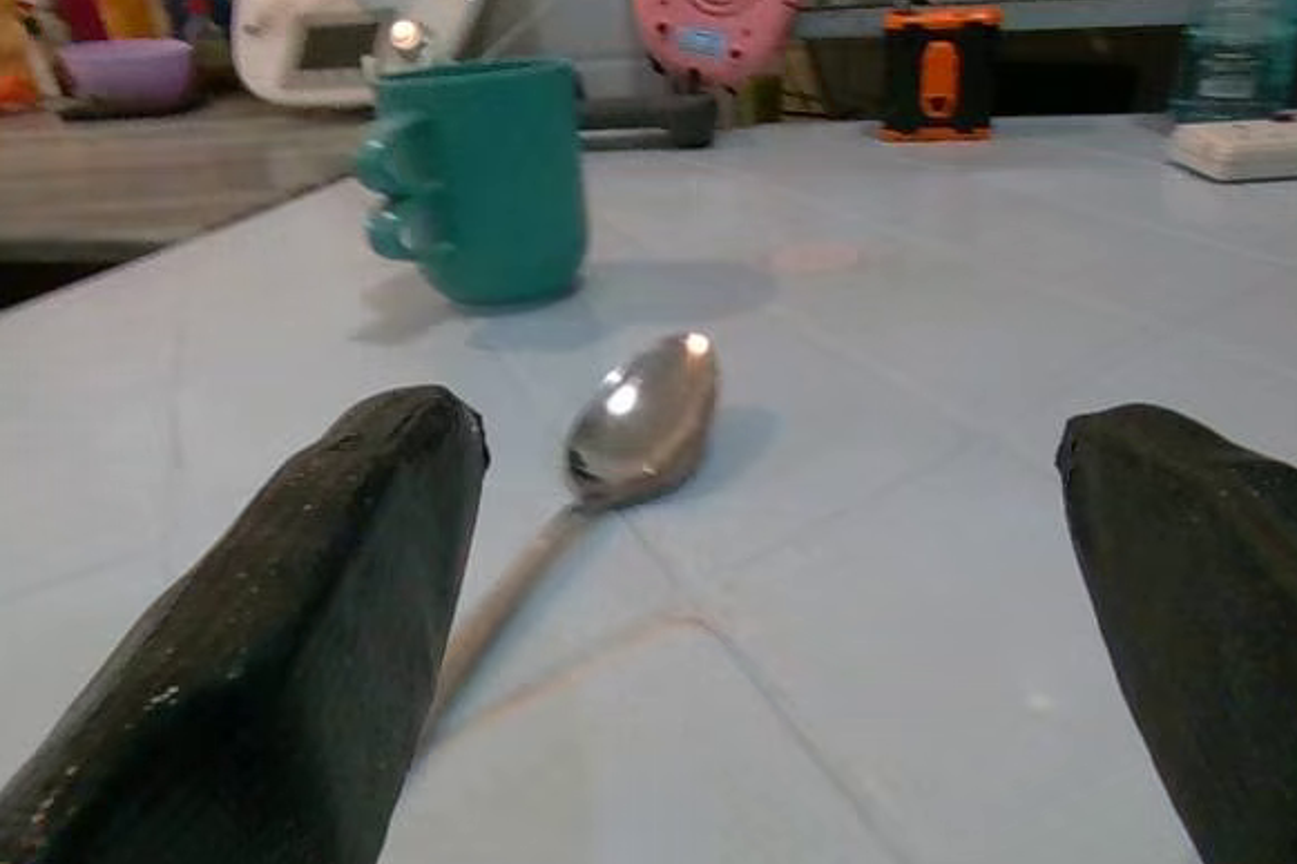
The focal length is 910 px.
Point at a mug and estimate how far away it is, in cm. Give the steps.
Location: (469, 152)
Edges: (379, 191), (582, 175)
Span in pixels = sqrt((582 - 379)^2 + (191 - 175)^2) = 204 px
Actual span ≈ 8.1 cm
Depth = focal length * actual span / span in pixels = 910 * 8.1 / 204 = 36.1 cm
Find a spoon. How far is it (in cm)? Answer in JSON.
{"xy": [637, 438], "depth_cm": 25.0}
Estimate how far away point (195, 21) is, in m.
1.151
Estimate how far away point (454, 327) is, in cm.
37.6
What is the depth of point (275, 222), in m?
0.568
